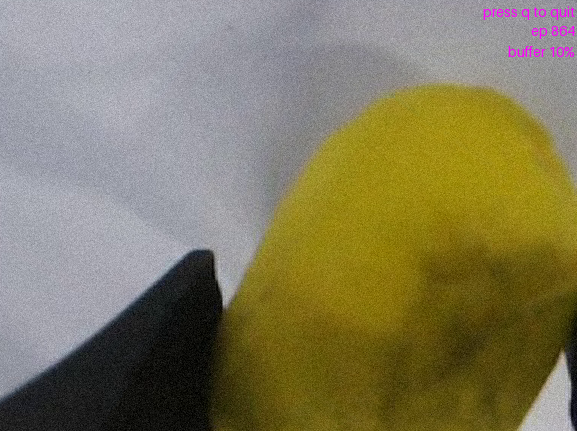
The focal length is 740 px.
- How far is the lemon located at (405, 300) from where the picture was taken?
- 0.095m
